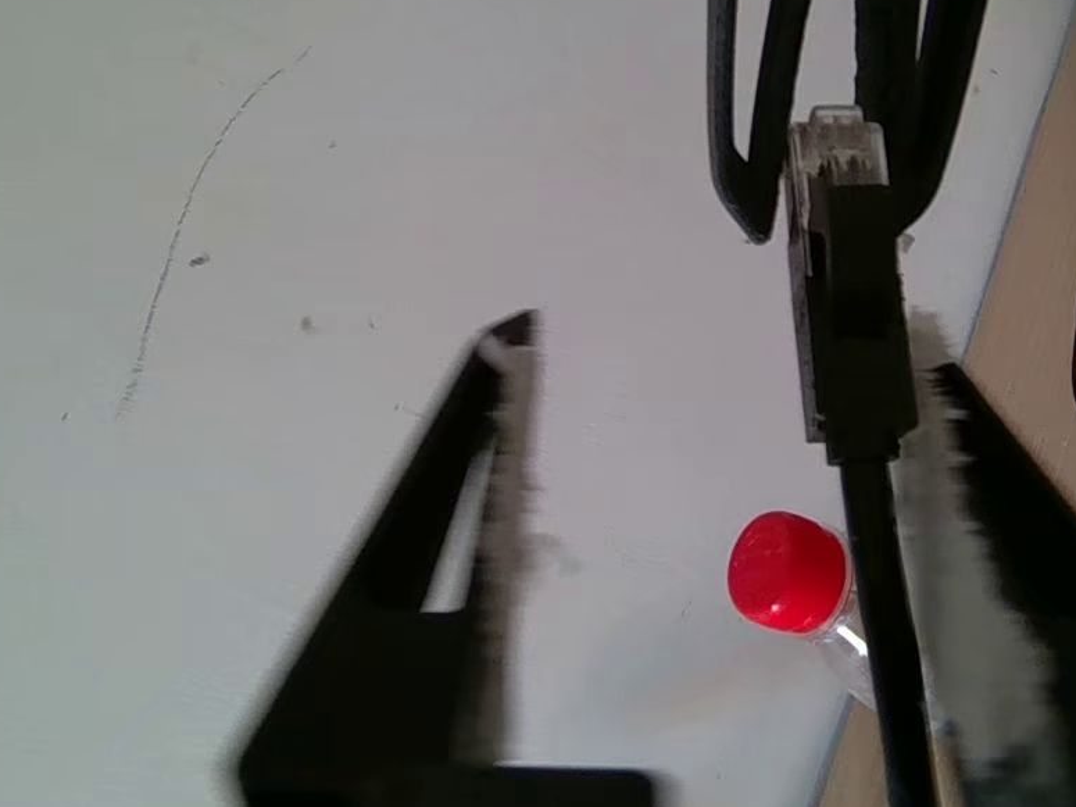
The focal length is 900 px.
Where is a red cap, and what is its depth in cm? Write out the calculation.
Position in the image: (789, 560)
Edges: (770, 628), (807, 519)
Size in the image = sqrt((807 - 770)^2 + (628 - 519)^2) = 115 px
Actual size ≈ 3.1 cm
Distance = focal length * actual size / size in the image = 900 * 3.1 / 115 = 24.3 cm
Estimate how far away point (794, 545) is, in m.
0.246
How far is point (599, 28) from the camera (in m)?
0.420
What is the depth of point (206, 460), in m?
0.360
